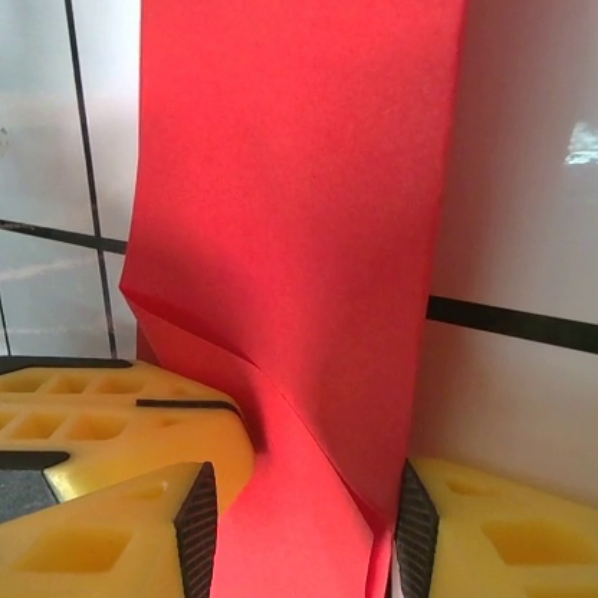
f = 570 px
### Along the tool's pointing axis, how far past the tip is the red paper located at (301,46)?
0.03 meters.

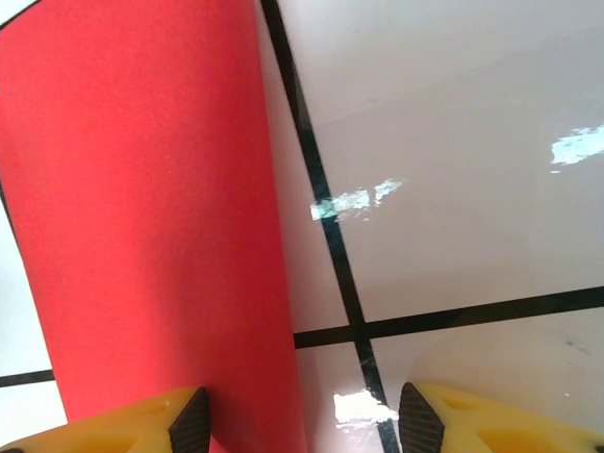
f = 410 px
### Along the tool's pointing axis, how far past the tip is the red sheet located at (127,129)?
0.04 meters.

